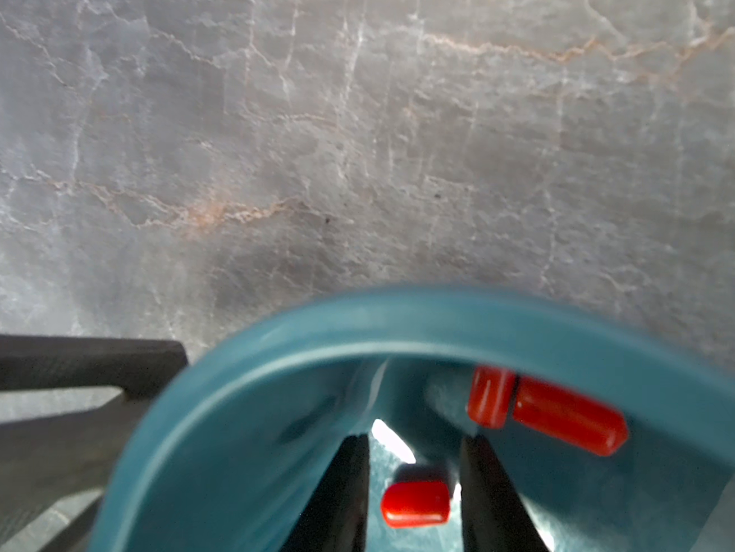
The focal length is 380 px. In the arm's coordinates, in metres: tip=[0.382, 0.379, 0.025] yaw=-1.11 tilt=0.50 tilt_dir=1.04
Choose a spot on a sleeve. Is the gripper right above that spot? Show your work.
Sleeve: pixel (415, 503)
Going straight down, the gripper lands at: (423, 438)
Offset right in the image ~ -0.001 m
Offset up in the image ~ -0.015 m
Image right, in the arm's axes = (cos(yaw), sin(yaw)) = (cos(-1.11), sin(-1.11)) = (0.445, -0.896)
Image up, in the arm's axes = (-sin(yaw), cos(yaw)) = (0.896, 0.445)
Move = offset right * image right + offset up * image up = -0.001 * (0.445, -0.896) + (-0.015) * (0.896, 0.445) = (-0.014, -0.006) m
Target = tip + move = (0.382, 0.379) + (-0.014, -0.006) = (0.368, 0.373) m
Length of the move = sqrt((-0.014)**2 + (-0.006)**2) = 0.015 m
Lined up (within 0.02 m)? 0.015 < 0.02, so yes
